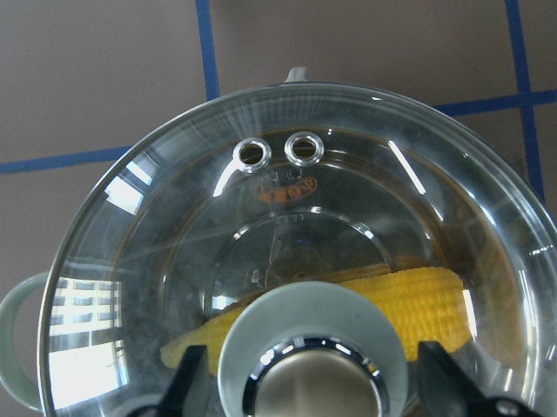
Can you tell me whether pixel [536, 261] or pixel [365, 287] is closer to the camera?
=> pixel [536, 261]
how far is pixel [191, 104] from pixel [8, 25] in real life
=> 16.6 centimetres
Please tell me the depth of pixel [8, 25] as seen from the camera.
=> 32.4 centimetres
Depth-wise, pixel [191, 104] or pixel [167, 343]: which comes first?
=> pixel [167, 343]
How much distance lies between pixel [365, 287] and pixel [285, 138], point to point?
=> 9.8 centimetres
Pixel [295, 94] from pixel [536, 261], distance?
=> 13.2 centimetres
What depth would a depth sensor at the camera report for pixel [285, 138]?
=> 20.2 centimetres
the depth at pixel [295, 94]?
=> 18.5 centimetres
